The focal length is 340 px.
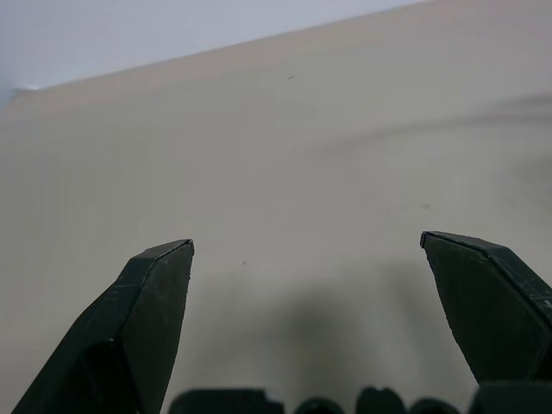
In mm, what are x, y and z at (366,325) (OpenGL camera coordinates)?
(31, -40, -116)

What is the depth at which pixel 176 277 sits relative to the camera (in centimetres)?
8.8

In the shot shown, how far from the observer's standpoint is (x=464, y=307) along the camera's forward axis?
8.3cm

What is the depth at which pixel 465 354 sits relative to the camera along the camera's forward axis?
3.22 inches

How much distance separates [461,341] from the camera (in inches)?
3.33

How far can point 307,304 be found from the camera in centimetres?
12.7

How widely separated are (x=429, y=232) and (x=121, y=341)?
8.8cm

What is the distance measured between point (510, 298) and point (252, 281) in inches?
3.56

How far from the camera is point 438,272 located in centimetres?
9.6

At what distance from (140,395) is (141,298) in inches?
0.70

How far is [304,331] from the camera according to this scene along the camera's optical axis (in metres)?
0.12

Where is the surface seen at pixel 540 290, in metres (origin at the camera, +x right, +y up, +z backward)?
(0.051, -0.016, -0.064)

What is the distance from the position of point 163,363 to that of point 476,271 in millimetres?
74

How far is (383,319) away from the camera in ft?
0.38

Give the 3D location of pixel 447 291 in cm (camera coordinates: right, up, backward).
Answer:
(4.7, -2.3, -9.2)

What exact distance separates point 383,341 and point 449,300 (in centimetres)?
3.0

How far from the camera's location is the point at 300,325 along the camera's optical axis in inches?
4.81
